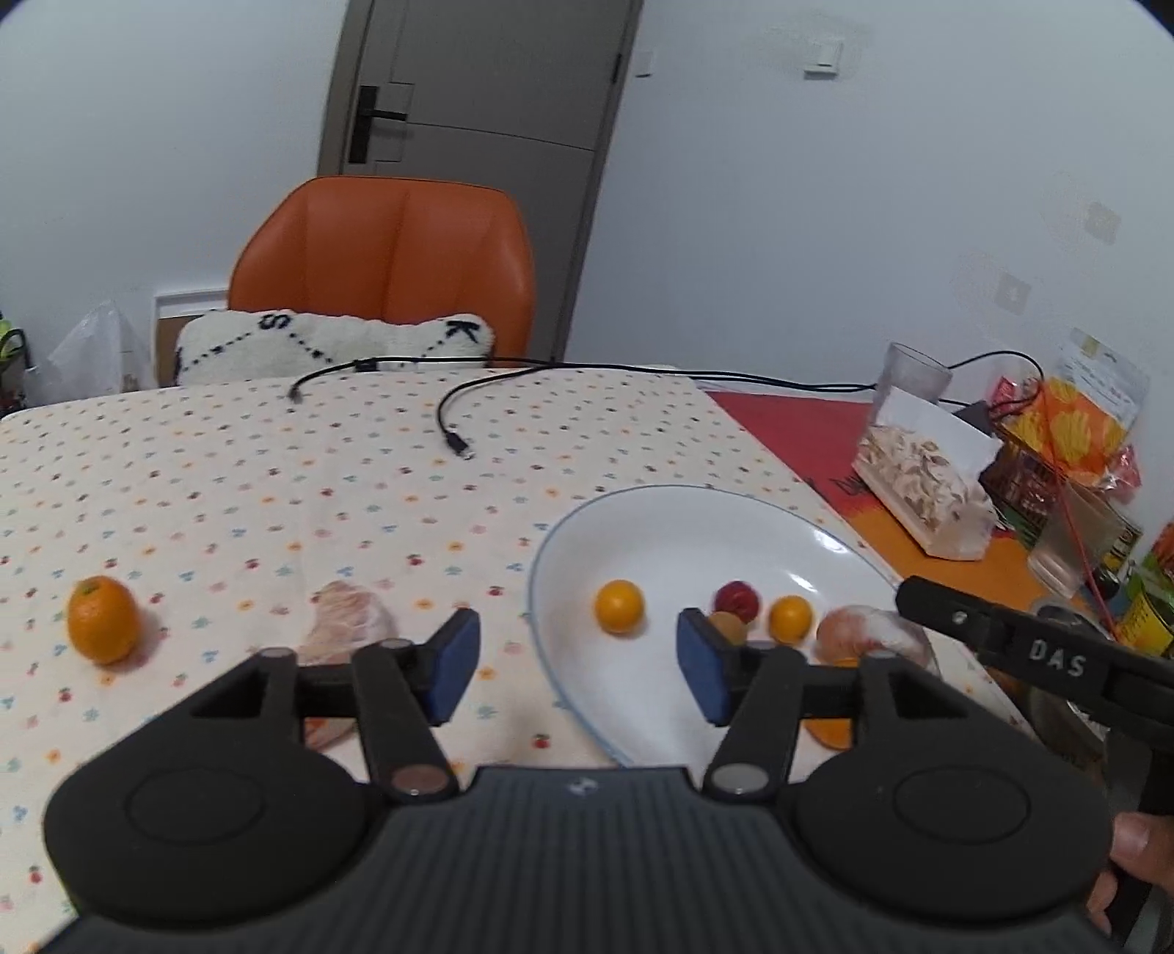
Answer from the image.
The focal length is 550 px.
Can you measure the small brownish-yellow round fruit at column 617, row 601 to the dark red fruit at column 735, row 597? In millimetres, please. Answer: 60 millimetres.
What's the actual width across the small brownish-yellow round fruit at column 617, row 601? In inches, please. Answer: 0.9 inches.
